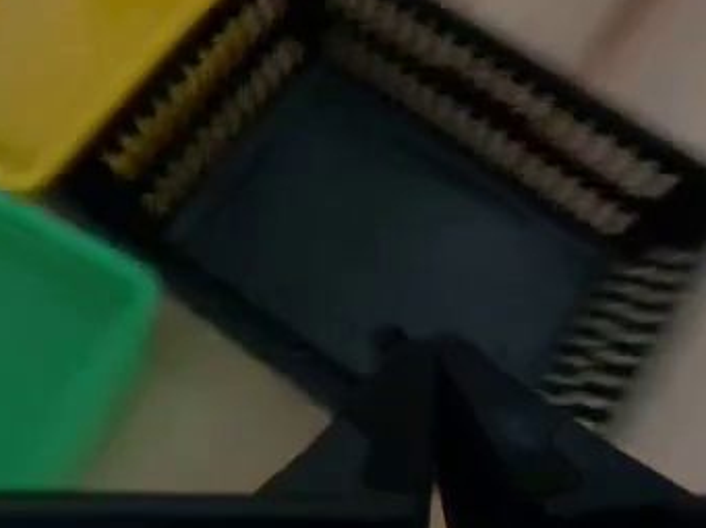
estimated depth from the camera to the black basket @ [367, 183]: 0.231 meters
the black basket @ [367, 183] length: 0.160 meters
